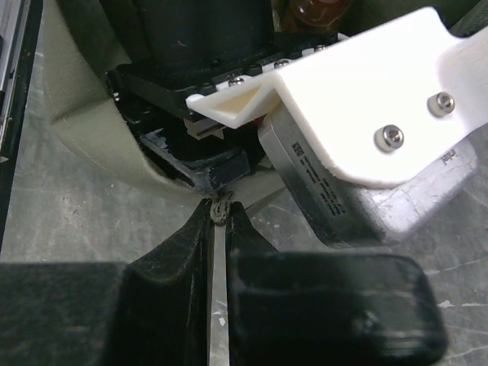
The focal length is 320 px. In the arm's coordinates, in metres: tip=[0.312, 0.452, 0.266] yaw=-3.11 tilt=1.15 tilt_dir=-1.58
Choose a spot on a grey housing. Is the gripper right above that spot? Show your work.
Grey housing: at (328, 194)
Spot straight below the gripper: (211, 236)
Error right in the image ≈ 0.021 m
Error up in the image ≈ -0.008 m (measured in the arm's xy plane; from this camera angle, the point appears above the landing spot)
Image right, in the arm's axes = (cos(yaw), sin(yaw)) = (cos(-3.11), sin(-3.11)) = (-1.000, -0.032)
Image up, in the arm's axes = (-sin(yaw), cos(yaw)) = (0.032, -1.000)
Move = error right × image right + error up × image up = 0.021 × (-1.000, -0.032) + (-0.008) × (0.032, -1.000) = (-0.021, 0.007) m
New position = tip + move = (0.312, 0.452) + (-0.021, 0.007) = (0.291, 0.459) m
Distance to move = √((-0.021)² + 0.007²) = 0.022 m
Lined up (within 0.02 m)? 0.022 ≥ 0.02, so no
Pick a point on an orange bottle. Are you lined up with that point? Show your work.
Orange bottle: at (321, 2)
Spot straight below the gripper: (211, 236)
Error right in the image ≈ 0.087 m
Error up in the image ≈ 0.194 m
Image right, in the arm's axes = (cos(yaw), sin(yaw)) = (cos(-3.11), sin(-3.11)) = (-1.000, -0.032)
Image up, in the arm's axes = (-sin(yaw), cos(yaw)) = (0.032, -1.000)
Move = error right × image right + error up × image up = 0.087 × (-1.000, -0.032) + 0.194 × (0.032, -1.000) = (-0.081, -0.197) m
New position = tip + move = (0.312, 0.452) + (-0.081, -0.197) = (0.231, 0.255) m
Distance to move = √((-0.081)² + (-0.197)²) = 0.213 m
Lined up (within 0.02 m)? 0.213 ≥ 0.02, so no
